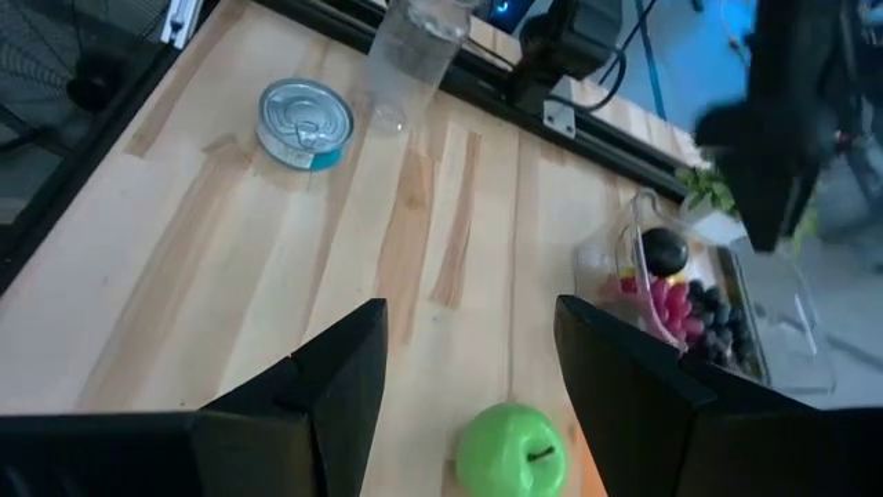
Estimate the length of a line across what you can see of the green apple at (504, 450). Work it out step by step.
Real size ≈ 7.7 cm
Opposite edges: (457, 450), (564, 450)
Size in pixels = 564 − 457 = 107 px
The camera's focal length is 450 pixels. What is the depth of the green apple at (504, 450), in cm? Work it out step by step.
Depth = focal length × real size ÷ size in pixels = 450 × 7.7 ÷ 107 = 32.4 cm
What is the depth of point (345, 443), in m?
0.07
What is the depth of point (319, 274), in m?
0.38
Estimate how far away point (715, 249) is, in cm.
65.2
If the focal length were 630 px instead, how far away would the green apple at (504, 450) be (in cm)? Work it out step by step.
Depth = focal length × real size ÷ size in pixels = 630 × 7.7 ÷ 107 = 45.3 cm
